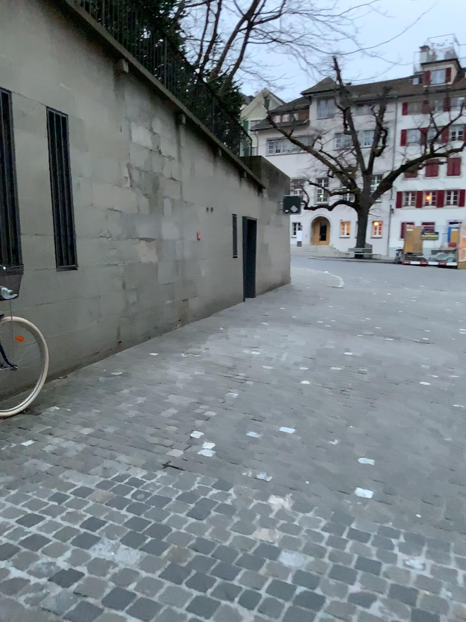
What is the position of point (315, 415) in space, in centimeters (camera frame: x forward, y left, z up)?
(394, -64, -85)

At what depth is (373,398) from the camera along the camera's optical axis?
4438 millimetres

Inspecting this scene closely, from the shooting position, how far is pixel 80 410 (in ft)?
12.3

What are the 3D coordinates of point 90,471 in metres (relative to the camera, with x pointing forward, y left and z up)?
(2.82, 0.78, -0.92)

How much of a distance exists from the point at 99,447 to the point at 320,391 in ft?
7.06

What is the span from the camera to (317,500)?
266 centimetres

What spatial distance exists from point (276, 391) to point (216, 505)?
6.71ft

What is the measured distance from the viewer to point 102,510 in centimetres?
243

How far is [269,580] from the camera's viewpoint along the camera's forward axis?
2.00 metres

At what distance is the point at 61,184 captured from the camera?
4750 mm

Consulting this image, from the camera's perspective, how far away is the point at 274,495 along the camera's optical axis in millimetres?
2680

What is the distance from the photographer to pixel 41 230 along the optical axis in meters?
4.43

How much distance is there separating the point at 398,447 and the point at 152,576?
2011 millimetres

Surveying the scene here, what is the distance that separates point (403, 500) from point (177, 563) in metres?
1.29

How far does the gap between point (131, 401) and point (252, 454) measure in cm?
127

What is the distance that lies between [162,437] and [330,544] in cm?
141

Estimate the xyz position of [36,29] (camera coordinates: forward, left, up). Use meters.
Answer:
(4.47, 1.70, 2.39)

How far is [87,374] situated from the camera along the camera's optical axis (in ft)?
15.3
